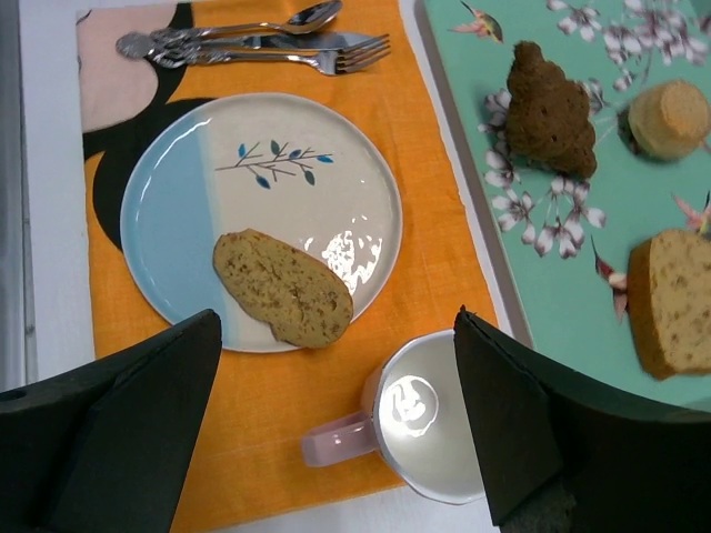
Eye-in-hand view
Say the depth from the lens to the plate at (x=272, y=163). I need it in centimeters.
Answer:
Looks like 34.7cm.
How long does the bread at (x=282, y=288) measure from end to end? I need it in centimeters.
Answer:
My estimate is 10.8cm.
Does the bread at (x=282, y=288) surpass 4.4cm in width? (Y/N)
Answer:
Y.
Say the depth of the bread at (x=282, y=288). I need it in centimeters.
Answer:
About 29.7cm from the camera.
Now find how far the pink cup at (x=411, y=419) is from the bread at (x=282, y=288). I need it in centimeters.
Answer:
approx 12.8cm
